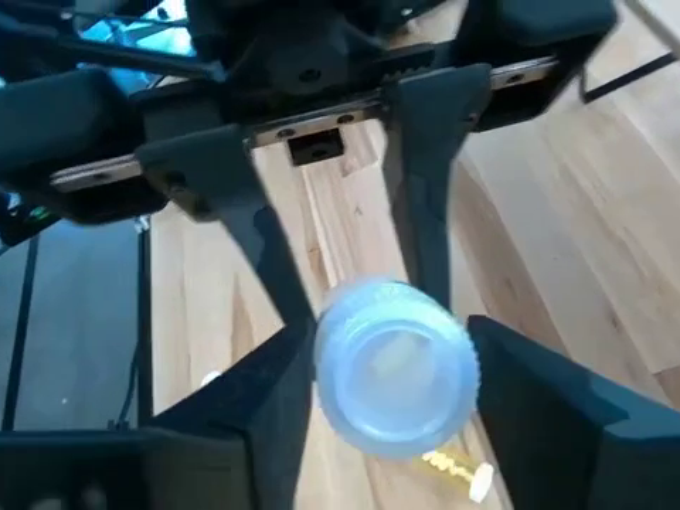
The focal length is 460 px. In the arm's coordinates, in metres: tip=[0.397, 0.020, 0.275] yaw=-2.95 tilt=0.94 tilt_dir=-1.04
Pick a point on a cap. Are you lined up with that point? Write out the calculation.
Cap: at (394, 367)
Where the gripper would land if it went straight down: (398, 333)
Gap right in the image ≈ 0.000 m
Gap up in the image ≈ -0.009 m
Image right, in the arm's axes = (cos(yaw), sin(yaw)) = (cos(-2.95), sin(-2.95)) = (-0.982, -0.190)
Image up, in the arm's axes = (-sin(yaw), cos(yaw)) = (0.190, -0.982)
Move = gap right × image right + gap up × image up = 0.000 × (-0.982, -0.190) + (-0.009) × (0.190, -0.982) = (-0.002, 0.009) m
Target = tip + move = (0.397, 0.020) + (-0.002, 0.009) = (0.395, 0.029) m
Length of the move = √((-0.002)² + 0.009²) = 0.009 m
Lined up (within 0.02 m)? 0.009 < 0.02, so yes
